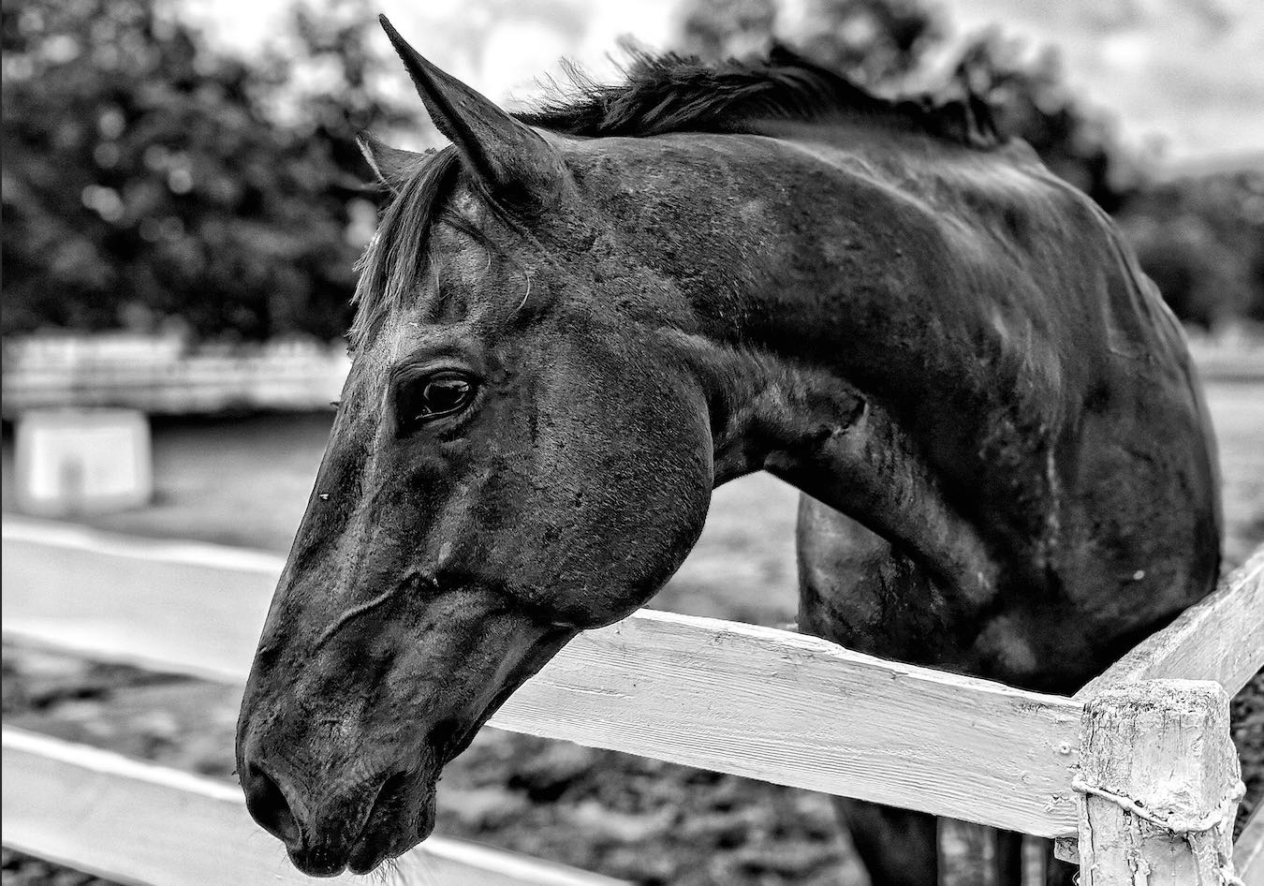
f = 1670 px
Prompt: Can you tell if the black horse at <700, 379> is closer to the camera than point <1006, 213>? Write 1 for yes and 0 for no.
Response: 1

Prompt: What is the distance between the camera and the fence post at <1156, 787>? Roughly is fine. Reply in plain English.
Response: Looks like 138 centimetres.

Prompt: Checking: how far is point <1139, 753> from my camera right now? Roughly is fine. Reply in plain English.
Response: 139 centimetres from the camera.

Prompt: Distance of point <1186, 740> from the lens? Roughly is fine. Reply in plain English.
Response: It's roughly 138 centimetres from the lens.

Prompt: How far is point <374, 469> from me, looking through this camera? Roughly is fine. Reply in plain English.
Response: The depth is 143 centimetres.

Prompt: Measure how far the fence post at <1156, 787> and the black horse at <700, 379> are from each other. Roughly is fine. Reply in plain English.
Response: It comes to 51 centimetres.

